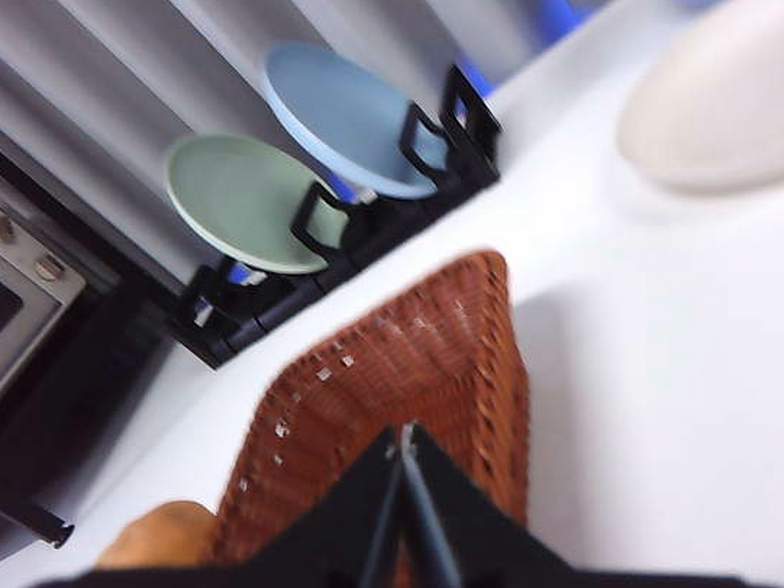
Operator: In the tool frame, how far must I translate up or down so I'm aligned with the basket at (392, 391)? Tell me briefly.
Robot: You'd move 13.2 cm down.
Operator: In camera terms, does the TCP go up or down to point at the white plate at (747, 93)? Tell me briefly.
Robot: Shift up.
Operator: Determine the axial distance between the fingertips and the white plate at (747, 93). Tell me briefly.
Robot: Approximately 32.7 cm.
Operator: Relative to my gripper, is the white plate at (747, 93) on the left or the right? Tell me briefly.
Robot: right
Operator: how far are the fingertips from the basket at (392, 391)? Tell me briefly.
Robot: About 31.1 cm straight-line.
